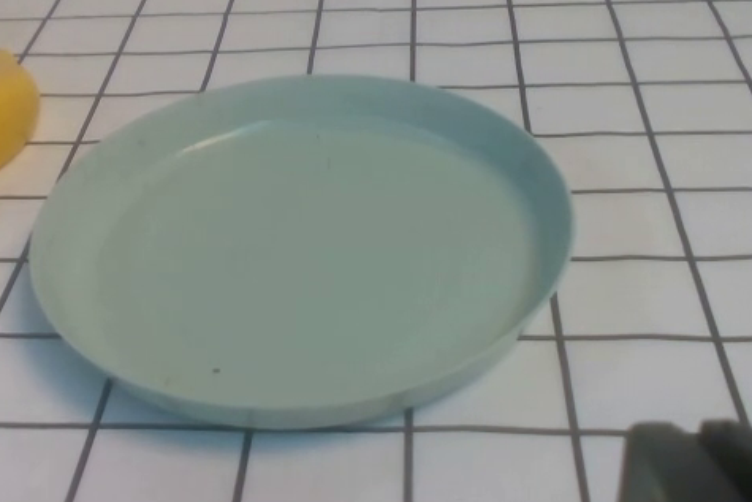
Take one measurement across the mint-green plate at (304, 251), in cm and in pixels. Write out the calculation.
True span ≈ 19.5 cm
Edge pixels: (32, 251), (569, 251)
Span in the image = 569 - 32 = 537 px
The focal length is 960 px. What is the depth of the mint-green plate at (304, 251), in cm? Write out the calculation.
Depth = focal length * true span / span in the image = 960 * 19.5 / 537 = 34.9 cm
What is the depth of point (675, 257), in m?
0.359
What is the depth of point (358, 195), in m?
0.393
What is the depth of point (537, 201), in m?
0.373
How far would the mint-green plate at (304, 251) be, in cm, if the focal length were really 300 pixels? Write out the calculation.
Depth = focal length * true span / span in the image = 300 * 19.5 / 537 = 10.9 cm
